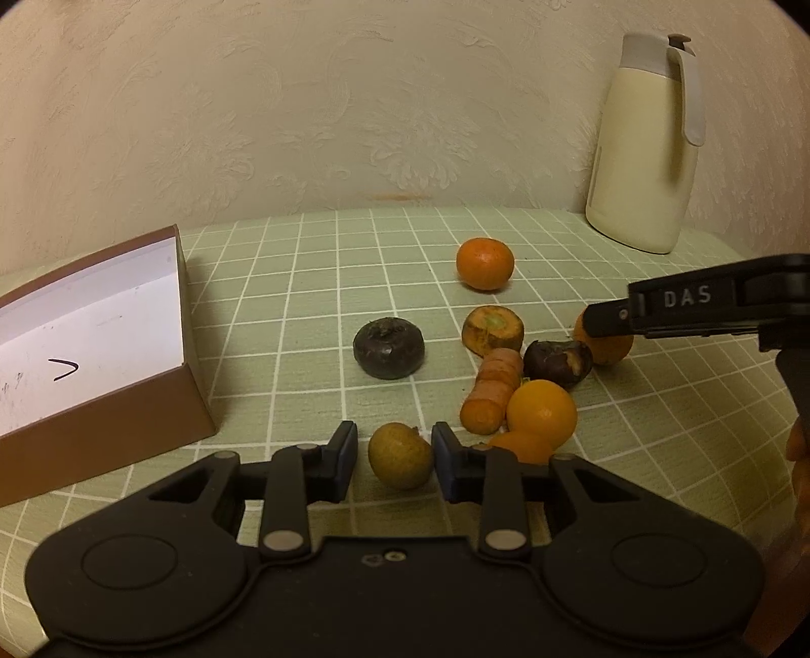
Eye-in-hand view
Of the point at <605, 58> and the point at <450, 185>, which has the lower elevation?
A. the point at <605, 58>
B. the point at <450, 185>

B. the point at <450, 185>

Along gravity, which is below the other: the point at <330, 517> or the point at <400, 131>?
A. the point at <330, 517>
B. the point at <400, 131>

A. the point at <330, 517>

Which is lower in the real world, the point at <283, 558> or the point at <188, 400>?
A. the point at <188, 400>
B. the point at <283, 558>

A. the point at <188, 400>

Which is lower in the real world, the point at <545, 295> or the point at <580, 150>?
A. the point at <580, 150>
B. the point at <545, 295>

B. the point at <545, 295>

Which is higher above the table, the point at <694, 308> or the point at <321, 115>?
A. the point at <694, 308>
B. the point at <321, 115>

B. the point at <321, 115>

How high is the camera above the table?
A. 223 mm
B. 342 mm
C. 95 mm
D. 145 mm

D. 145 mm

